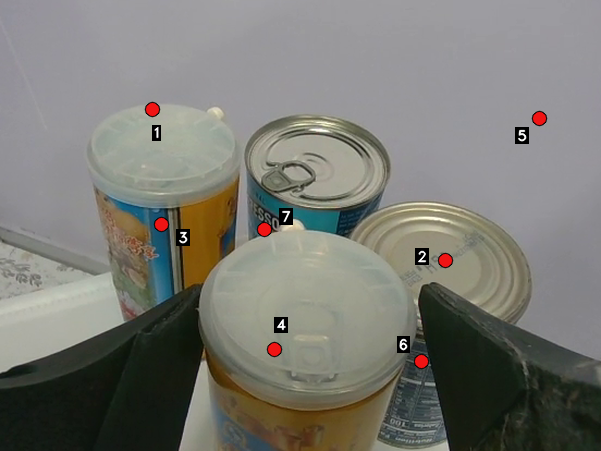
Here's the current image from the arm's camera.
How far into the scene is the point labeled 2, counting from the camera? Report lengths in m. That's 0.192 metres.
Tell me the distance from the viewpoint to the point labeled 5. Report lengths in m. 0.383 metres, roughly.
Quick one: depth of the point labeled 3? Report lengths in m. Looks like 0.182 metres.
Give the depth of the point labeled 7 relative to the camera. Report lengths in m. Its depth is about 0.253 metres.
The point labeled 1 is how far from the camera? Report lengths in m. Somewhere near 0.209 metres.
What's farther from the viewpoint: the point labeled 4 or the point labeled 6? The point labeled 6 sits farther back.
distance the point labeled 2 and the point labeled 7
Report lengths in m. Close to 0.108 metres.
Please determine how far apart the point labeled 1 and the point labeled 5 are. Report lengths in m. Close to 0.341 metres.
